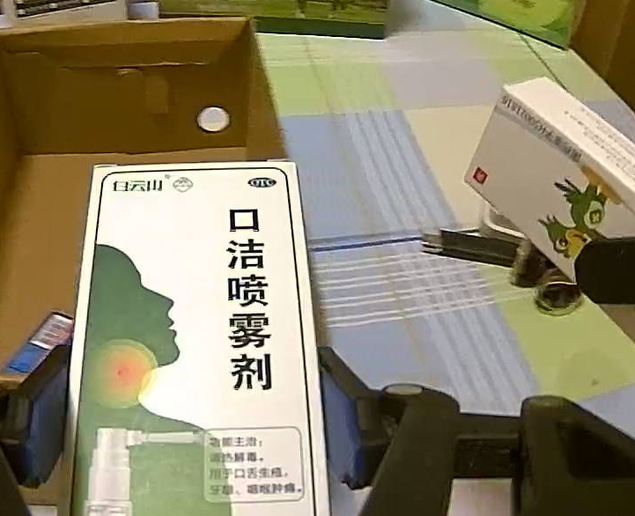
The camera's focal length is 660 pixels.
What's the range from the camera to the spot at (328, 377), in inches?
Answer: Roughly 5.2 in.
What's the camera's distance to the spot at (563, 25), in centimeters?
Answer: It's about 77.0 cm away.
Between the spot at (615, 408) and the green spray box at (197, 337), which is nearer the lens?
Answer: The green spray box at (197, 337).
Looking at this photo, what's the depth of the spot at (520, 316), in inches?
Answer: 18.8 in.
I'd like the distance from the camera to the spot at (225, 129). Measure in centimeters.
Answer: That's 56.5 cm.
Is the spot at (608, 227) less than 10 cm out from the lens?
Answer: No.
